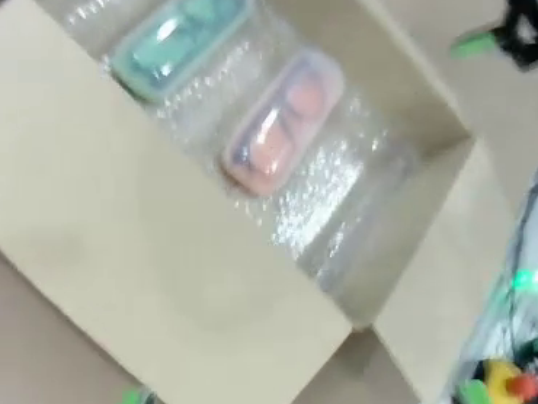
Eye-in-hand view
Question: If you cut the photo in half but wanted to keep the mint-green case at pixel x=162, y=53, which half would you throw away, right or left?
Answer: right

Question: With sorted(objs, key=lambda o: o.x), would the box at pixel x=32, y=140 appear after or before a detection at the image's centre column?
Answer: before

